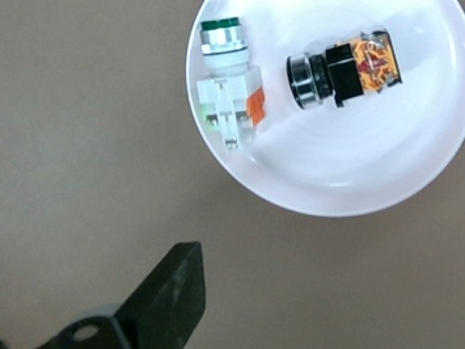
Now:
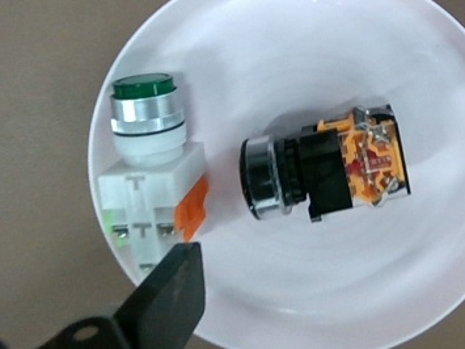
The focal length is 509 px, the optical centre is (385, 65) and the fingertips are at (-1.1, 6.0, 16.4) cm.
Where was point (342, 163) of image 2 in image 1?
[354, 64]
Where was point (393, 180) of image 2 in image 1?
[390, 75]
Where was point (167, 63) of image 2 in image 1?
[233, 10]
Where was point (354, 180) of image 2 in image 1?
[363, 76]
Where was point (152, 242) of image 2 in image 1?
[233, 124]
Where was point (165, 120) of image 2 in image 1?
[236, 43]
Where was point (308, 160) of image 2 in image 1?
[332, 64]
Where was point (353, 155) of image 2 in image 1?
[361, 58]
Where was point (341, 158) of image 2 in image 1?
[354, 61]
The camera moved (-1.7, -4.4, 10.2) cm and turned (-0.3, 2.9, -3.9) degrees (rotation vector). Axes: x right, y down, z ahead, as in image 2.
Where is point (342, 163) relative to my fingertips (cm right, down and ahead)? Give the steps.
In image 1: (354, 64)
Lens distortion: small
Corrected for the turn = (354, 64) rotated by (0.3, -2.9, 3.9) degrees = (328, 58)
Parallax in y = 58 - 163 = -105 px
Pixels from centre = 58 - 65 = -7 px
Depth = (focal length · move down - pixels from centre · move ahead) / parallax = (509 · (-4.4) - (-7) · 10.2) / (-105) = (-2239.6 - (-71.4)) / (-105) = -2168.2 / (-105) = 20.6 cm
Right of the camera = (x - centre x) · depth / focal length = (342 - 385) · 20.6 / 509 = -1.7 cm
Down from the camera = (y - centre y) · depth / focal length = (163 - 65) · 20.6 / 509 = 4.0 cm
From the fingertips = (right, down, depth) - fingertips = (-1.7, 4.0, 20.6) - (-1.1, 6.0, 16.4) = (-0.6, -2.0, 4.2) cm
Between the fingers? no
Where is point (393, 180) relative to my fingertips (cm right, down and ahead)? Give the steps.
In image 1: (390, 75)
Lens distortion: small
Corrected for the turn = (390, 75) rotated by (0.3, -2.9, 3.9) degrees = (364, 72)
Parallax in y = 72 - 180 = -108 px
Pixels from centre = 72 - 65 = 7 px
Depth = (focal length · move down - pixels from centre · move ahead) / parallax = (509 · (-4.4) - 7 · 10.2) / (-108) = (-2239.6 - 71.4) / (-108) = -2311 / (-108) = 21.4 cm
Right of the camera = (x - centre x) · depth / focal length = (393 - 385) · 21.4 / 509 = 0.3 cm
Down from the camera = (y - centre y) · depth / focal length = (180 - 65) · 21.4 / 509 = 4.8 cm
From the fingertips = (right, down, depth) - fingertips = (0.3, 4.8, 21.4) - (-1.1, 6.0, 16.4) = (1.4, -1.2, 5.0) cm
Between the fingers? no
